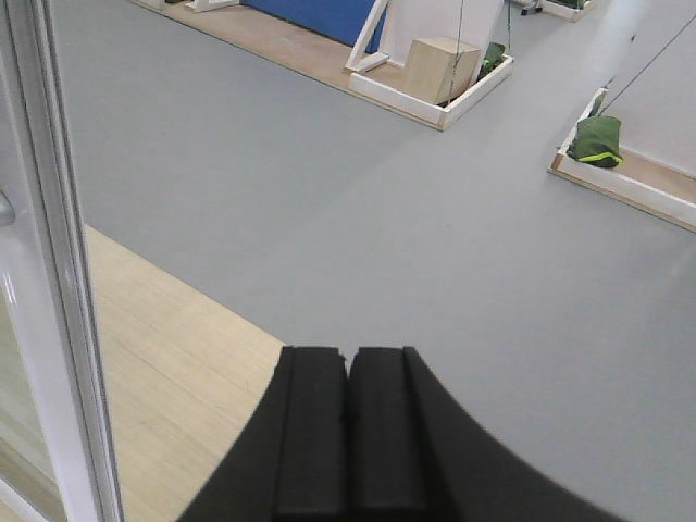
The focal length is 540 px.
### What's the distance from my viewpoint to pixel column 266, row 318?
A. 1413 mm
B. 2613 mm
A

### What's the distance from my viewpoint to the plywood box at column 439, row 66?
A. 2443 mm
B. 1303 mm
A

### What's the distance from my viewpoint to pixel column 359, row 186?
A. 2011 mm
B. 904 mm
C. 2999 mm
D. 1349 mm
A

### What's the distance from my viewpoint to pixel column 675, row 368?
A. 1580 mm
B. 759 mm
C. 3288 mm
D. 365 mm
A

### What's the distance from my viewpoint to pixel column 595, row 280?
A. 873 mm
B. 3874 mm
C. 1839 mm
C

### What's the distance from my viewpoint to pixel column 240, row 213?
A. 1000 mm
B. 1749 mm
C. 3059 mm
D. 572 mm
B

